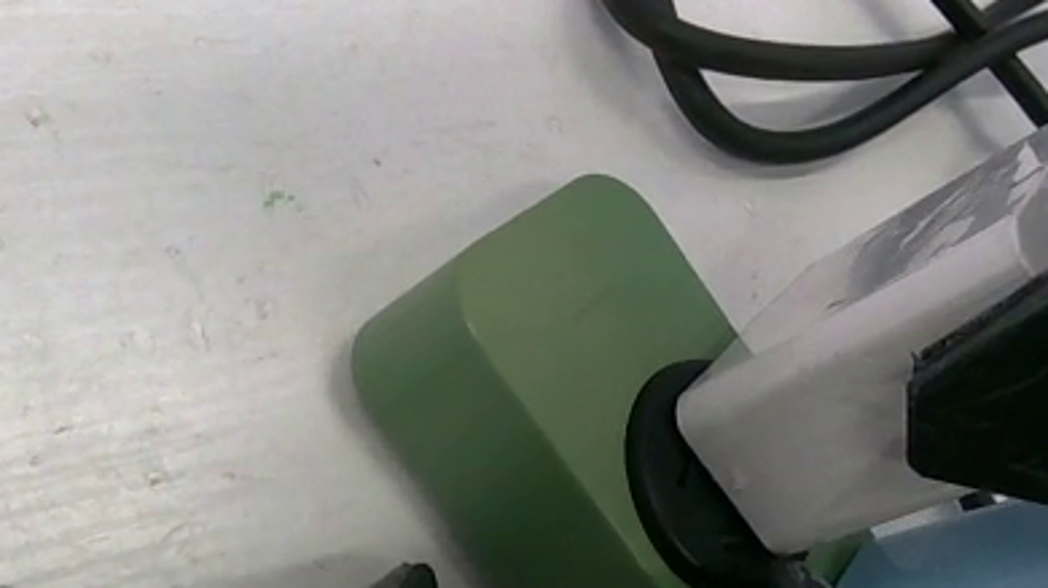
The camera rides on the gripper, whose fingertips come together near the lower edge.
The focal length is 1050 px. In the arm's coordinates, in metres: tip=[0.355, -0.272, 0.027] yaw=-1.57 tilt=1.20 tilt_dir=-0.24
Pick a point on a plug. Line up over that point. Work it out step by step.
Plug: at (858, 406)
Where the gripper would land: (601, 584)
Offset right in the image: about 0.011 m
Offset up in the image: about 0.017 m
Image right, in the arm's axes = (cos(yaw), sin(yaw)) = (cos(-1.57), sin(-1.57)) = (0.001, -1.000)
Image up, in the arm's axes = (-sin(yaw), cos(yaw)) = (1.000, 0.001)
Move = offset right * image right + offset up * image up = 0.011 * (0.001, -1.000) + 0.017 * (1.000, 0.001) = (0.017, -0.011) m
Target = tip + move = (0.355, -0.272) + (0.017, -0.011) = (0.372, -0.283) m
Length of the move = sqrt(0.017^2 + (-0.011)^2) = 0.02025 m
Lined up already (within 0.02 m)? 0.02025 >= 0.02, so no
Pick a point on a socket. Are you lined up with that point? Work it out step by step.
Socket: at (546, 361)
Where the gripper would land: (601, 584)
Offset right in the image: about -0.014 m
Offset up in the image: about 0.028 m
Image right, in the arm's axes = (cos(yaw), sin(yaw)) = (cos(-1.57), sin(-1.57)) = (0.001, -1.000)
Image up, in the arm's axes = (-sin(yaw), cos(yaw)) = (1.000, 0.001)
Move = offset right * image right + offset up * image up = -0.014 * (0.001, -1.000) + 0.028 * (1.000, 0.001) = (0.028, 0.014) m
Target = tip + move = (0.355, -0.272) + (0.028, 0.014) = (0.383, -0.258) m
Length of the move = sqrt(0.028^2 + 0.014^2) = 0.031 m
Lined up (within 0.02 m)? 0.031 >= 0.02, so no
